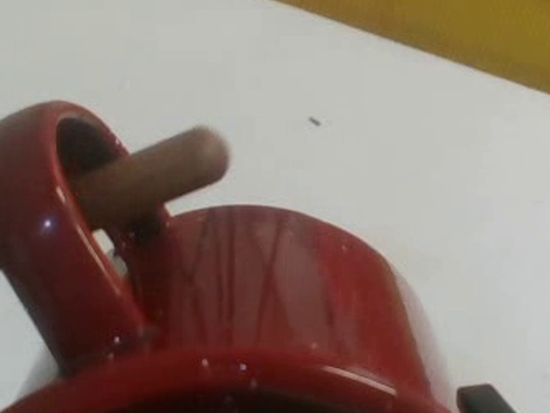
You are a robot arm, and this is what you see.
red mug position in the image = (254,377)
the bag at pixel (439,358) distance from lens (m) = can't see any bag
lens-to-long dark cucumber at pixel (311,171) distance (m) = not in this picture
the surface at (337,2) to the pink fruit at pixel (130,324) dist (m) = no pink fruit visible
